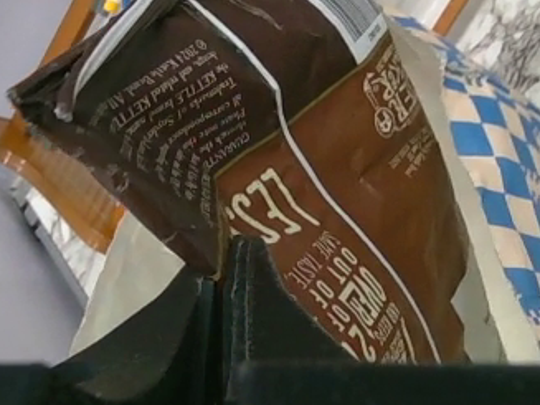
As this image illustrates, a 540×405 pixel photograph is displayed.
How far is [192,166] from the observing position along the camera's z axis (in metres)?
0.140

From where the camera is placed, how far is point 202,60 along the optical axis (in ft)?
0.474

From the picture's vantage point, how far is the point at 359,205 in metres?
0.172

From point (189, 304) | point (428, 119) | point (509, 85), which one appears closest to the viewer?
point (189, 304)

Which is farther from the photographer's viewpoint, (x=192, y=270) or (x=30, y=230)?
(x=30, y=230)

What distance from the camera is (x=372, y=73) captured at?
18.4 centimetres

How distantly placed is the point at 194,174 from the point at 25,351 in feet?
1.570

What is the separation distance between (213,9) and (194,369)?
0.314ft

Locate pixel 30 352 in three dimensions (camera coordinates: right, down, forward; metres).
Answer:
(-0.206, 0.129, 0.560)

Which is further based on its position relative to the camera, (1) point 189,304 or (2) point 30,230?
(2) point 30,230

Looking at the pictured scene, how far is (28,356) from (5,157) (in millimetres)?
219

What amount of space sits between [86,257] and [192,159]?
0.515 metres

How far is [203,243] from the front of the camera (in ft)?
0.453

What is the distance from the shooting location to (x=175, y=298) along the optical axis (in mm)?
104

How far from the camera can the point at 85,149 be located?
0.412 ft

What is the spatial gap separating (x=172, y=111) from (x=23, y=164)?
303 millimetres

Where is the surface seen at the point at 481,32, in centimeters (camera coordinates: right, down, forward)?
(14.6, -11.8, 44.3)

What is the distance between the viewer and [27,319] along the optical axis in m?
0.587

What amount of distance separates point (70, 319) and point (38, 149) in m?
0.248

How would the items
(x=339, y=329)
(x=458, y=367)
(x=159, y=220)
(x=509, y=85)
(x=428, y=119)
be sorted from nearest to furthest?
(x=458, y=367)
(x=159, y=220)
(x=339, y=329)
(x=428, y=119)
(x=509, y=85)

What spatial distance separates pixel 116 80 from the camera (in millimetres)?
131

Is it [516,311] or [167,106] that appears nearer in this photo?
[167,106]

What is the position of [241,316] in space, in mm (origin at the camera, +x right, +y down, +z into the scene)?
(-4, 17, 96)
